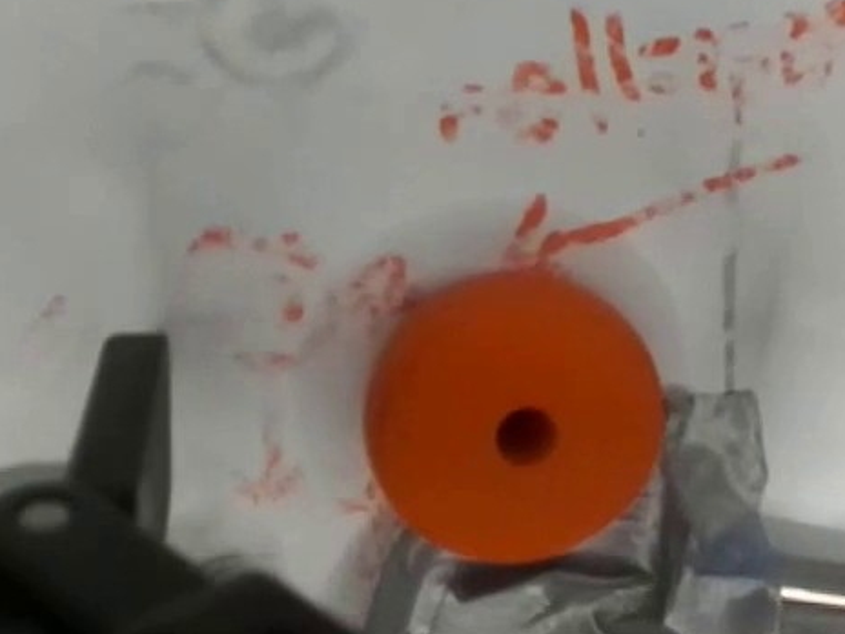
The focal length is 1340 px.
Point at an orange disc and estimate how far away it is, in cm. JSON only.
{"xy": [512, 407], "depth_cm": 16.5}
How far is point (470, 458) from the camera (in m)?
0.167
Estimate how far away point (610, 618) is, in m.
0.184
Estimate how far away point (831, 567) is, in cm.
19.0
